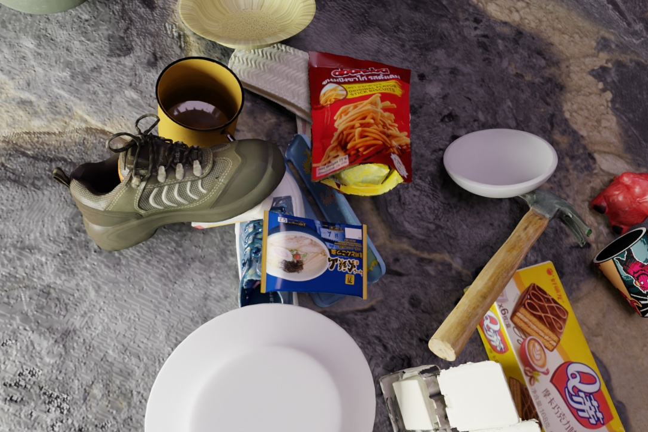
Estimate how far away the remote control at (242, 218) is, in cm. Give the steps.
Opposite edges: (193, 227), (272, 200)
Real span across the view ≈ 9.8 cm
Span in the image = √((272 - 193)² + (227 - 200)²) = 83 px
Focal length ≈ 550 px
Distance = focal length × real span / span in the image = 550 × 9.8 / 83 = 64.9 cm
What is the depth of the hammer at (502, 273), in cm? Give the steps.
Opposite edges: (428, 347), (578, 214)
Real span across the view ≈ 25.1 cm
Span in the image = √((578 - 428)² + (347 - 214)²) = 200 px
Distance = focal length × real span / span in the image = 550 × 25.1 / 200 = 69.0 cm
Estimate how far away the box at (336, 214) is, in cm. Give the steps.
Opposite edges: (293, 138), (375, 282)
Real span across the view ≈ 20.6 cm
Span in the image = √((375 - 293)² + (282 - 138)²) = 166 px
Distance = focal length × real span / span in the image = 550 × 20.6 / 166 = 68.3 cm
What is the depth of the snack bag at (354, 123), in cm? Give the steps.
Opposite edges: (360, 59), (360, 196)
Real span across the view ≈ 17.3 cm
Span in the image = 196 - 59 = 137 px
Distance = focal length × real span / span in the image = 550 × 17.3 / 137 = 69.5 cm
